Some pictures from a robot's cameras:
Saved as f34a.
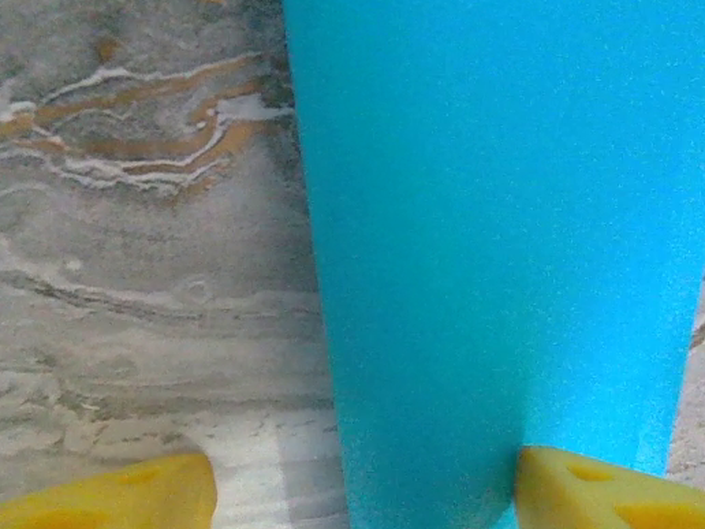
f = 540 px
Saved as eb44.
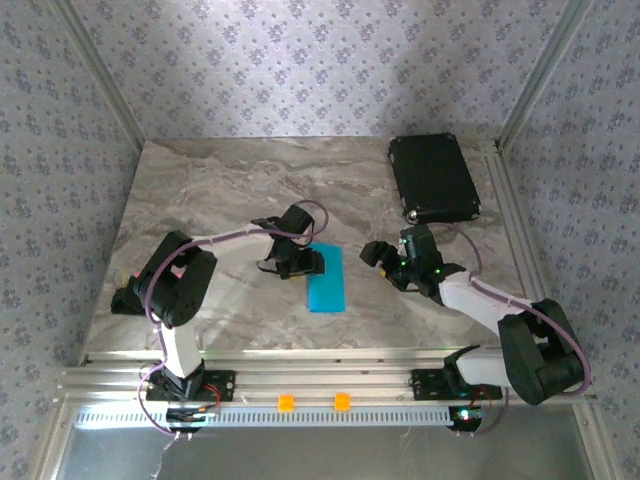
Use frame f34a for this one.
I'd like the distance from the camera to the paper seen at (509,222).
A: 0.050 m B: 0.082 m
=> B
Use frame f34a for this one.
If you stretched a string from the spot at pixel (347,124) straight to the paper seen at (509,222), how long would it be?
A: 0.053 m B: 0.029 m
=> B
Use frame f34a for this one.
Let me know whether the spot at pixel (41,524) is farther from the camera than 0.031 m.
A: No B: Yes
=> B
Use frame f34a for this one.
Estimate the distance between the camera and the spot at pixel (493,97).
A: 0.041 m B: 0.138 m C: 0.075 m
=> C
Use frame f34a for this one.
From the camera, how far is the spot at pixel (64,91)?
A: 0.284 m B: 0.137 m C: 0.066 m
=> C
